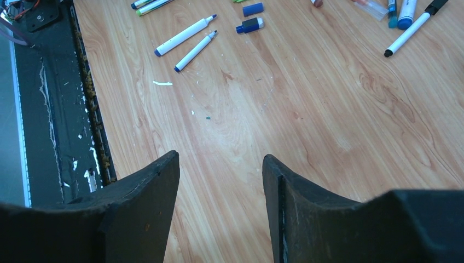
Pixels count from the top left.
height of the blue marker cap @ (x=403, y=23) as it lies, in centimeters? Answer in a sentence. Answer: It's 1.5 centimetres tall.
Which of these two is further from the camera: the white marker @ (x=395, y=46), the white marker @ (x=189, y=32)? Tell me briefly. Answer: the white marker @ (x=189, y=32)
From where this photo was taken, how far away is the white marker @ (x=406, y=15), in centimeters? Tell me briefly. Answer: Roughly 29.0 centimetres from the viewpoint.
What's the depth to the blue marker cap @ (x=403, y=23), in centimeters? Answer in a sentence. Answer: Its depth is about 29.2 centimetres.
